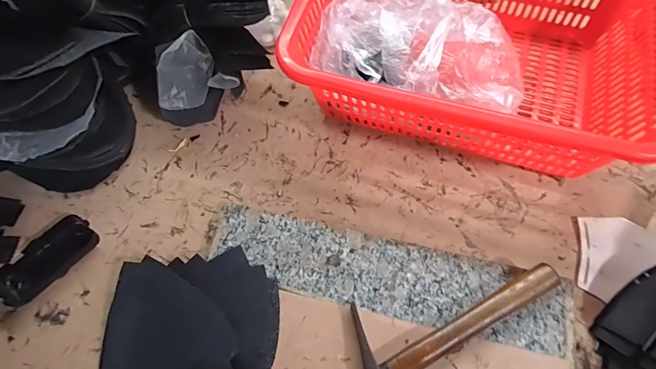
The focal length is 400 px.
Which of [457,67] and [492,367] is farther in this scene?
[457,67]

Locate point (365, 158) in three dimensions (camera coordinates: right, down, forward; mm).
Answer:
(50, -35, 524)

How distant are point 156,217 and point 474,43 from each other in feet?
1.465

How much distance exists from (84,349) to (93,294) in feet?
0.194

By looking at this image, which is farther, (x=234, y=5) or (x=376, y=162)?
(x=376, y=162)

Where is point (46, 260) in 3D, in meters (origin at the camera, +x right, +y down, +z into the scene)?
(-0.330, 0.089, 0.470)

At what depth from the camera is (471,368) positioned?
0.385 meters

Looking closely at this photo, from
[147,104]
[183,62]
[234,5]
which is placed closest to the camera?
[234,5]

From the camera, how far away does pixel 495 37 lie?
1.564 ft

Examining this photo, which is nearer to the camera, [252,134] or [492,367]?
[492,367]

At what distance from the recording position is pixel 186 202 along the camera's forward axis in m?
0.509

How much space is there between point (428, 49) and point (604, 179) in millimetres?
274

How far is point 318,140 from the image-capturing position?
0.541m

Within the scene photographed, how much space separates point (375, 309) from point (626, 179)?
355mm

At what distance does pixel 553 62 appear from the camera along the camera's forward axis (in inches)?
22.50

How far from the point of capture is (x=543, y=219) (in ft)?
1.554

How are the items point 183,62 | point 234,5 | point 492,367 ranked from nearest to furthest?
point 492,367
point 234,5
point 183,62

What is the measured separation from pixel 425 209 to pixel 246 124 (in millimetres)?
269

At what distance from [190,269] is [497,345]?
0.332m

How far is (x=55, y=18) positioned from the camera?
1.614 feet

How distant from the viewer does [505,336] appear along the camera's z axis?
1.309 ft

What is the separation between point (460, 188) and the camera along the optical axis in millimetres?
498

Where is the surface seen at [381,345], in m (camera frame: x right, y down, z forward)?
(0.054, 0.162, 0.397)
